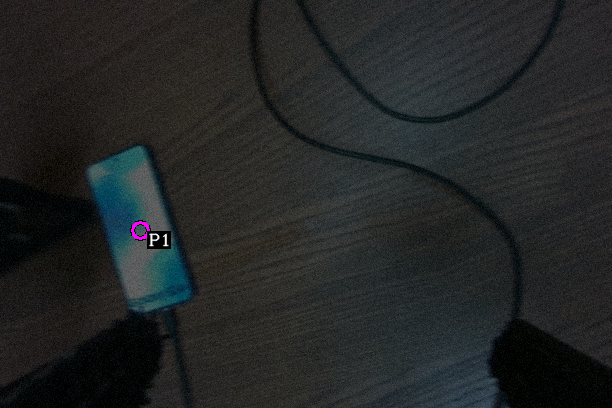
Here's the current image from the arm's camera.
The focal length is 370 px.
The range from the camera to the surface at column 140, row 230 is 355 mm.
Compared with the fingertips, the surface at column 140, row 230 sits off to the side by 190 mm left.
